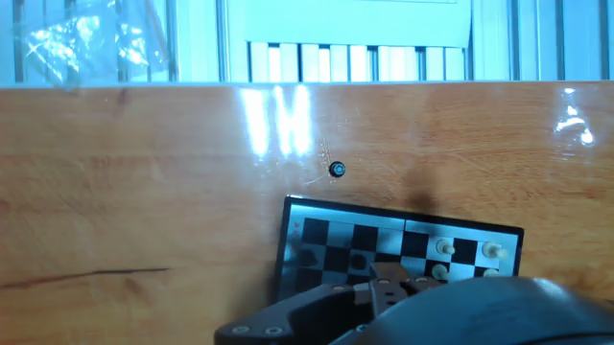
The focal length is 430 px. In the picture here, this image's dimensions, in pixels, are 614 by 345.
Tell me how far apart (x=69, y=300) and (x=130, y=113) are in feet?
0.581

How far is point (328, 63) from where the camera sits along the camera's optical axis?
405mm

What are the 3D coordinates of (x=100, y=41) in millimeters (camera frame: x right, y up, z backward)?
(-188, 117, -385)

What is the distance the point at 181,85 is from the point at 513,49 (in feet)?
1.025

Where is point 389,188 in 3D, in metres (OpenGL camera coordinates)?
(0.071, -0.013, -0.406)

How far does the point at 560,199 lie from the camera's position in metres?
0.415

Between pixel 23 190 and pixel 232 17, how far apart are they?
24.3cm

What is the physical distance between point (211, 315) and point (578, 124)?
0.389 meters

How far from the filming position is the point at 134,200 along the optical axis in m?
0.393

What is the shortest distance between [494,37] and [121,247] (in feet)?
1.302

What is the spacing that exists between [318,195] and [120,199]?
0.180 meters

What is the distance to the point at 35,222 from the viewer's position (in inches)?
15.32

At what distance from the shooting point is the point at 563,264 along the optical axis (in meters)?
0.416

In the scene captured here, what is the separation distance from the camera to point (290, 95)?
40.0cm

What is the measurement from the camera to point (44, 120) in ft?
1.273

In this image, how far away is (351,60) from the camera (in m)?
0.406

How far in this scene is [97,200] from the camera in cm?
39.2

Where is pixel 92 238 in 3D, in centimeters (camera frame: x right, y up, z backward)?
(-19.8, -5.7, -39.2)

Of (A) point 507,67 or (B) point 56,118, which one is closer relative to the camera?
(B) point 56,118
